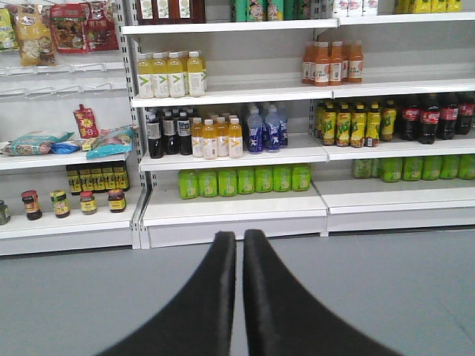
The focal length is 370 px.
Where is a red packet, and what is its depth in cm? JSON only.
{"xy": [101, 37], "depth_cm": 175.6}
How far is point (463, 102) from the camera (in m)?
1.85
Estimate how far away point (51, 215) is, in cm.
180.6
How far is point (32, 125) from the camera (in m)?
1.91
